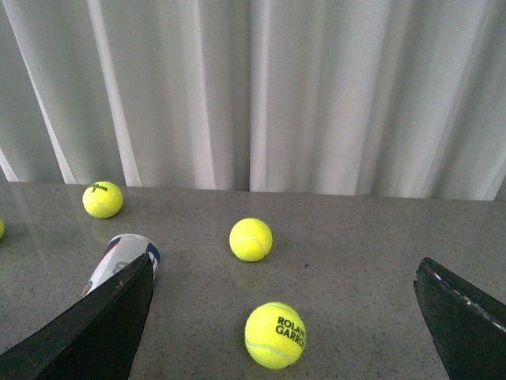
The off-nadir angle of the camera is 60°.
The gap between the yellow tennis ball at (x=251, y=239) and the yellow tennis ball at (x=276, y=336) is 12.4 cm.
